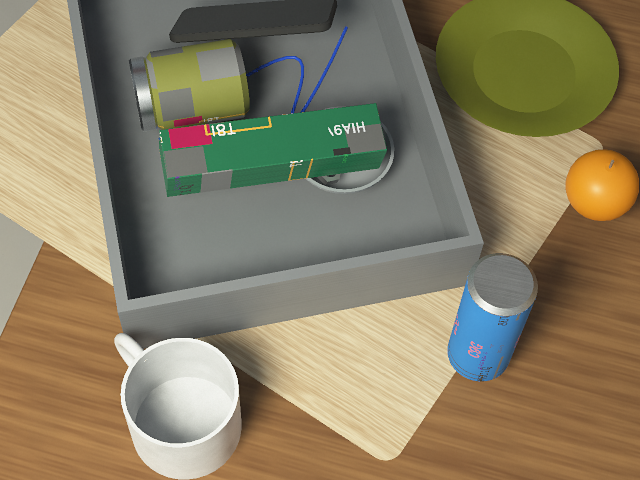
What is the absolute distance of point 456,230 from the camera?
1025 millimetres

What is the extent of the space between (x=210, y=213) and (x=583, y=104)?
14.39 inches

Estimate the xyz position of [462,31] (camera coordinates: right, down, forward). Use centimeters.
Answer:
(13.8, -20.3, 116.8)

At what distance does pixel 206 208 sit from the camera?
1.074 meters

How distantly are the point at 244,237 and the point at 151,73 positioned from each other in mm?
166

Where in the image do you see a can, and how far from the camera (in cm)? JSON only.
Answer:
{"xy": [491, 316], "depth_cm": 89.4}

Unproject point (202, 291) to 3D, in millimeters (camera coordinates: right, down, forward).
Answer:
(-93, 41, 953)

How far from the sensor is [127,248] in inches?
41.43

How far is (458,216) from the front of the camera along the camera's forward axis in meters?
1.010

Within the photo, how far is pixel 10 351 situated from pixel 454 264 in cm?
37.8

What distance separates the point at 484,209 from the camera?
108.5cm

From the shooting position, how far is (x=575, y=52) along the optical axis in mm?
1168

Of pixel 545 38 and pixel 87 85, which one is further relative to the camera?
pixel 545 38

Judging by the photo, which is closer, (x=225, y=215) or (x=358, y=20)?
(x=225, y=215)

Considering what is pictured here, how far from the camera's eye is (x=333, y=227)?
1068mm

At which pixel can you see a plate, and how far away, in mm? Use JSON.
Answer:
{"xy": [527, 65], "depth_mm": 1162}

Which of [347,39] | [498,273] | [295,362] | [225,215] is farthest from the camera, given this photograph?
[347,39]

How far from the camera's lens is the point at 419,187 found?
3.581 feet

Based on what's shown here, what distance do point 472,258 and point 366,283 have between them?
91 millimetres
